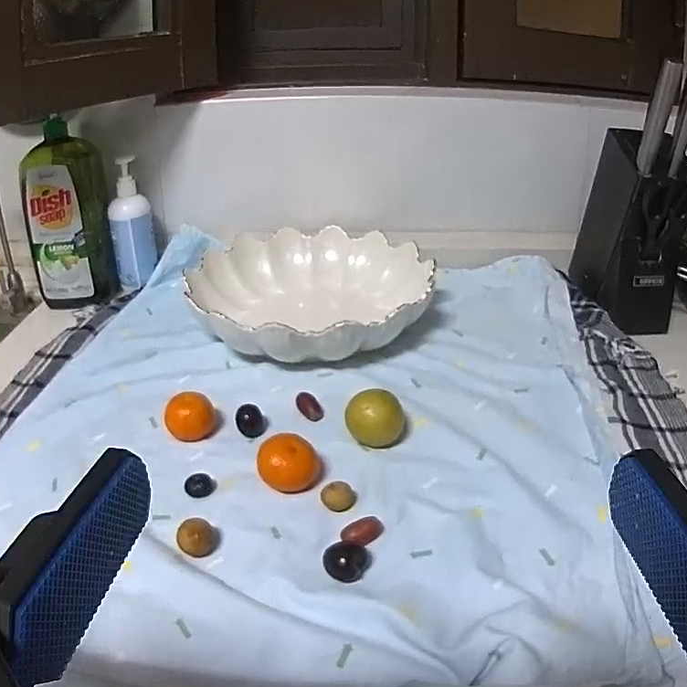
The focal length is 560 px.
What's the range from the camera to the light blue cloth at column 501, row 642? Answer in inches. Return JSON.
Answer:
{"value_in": 10.6}
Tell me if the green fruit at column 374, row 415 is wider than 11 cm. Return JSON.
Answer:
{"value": false}
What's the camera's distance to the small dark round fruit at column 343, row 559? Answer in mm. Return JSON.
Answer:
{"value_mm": 329}
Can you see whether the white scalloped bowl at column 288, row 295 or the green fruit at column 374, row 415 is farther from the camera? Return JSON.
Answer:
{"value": "white scalloped bowl"}
